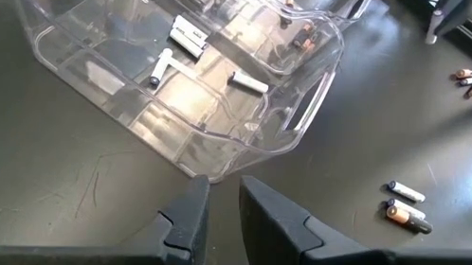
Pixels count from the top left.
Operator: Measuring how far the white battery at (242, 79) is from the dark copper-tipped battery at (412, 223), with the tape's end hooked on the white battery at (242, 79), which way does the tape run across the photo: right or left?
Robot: right
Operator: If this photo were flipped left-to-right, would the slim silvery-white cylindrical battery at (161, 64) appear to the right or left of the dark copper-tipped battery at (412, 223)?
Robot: right
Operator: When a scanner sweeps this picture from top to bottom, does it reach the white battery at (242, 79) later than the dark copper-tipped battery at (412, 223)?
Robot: no
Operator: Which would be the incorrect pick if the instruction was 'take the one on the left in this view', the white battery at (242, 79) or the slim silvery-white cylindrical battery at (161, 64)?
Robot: the white battery
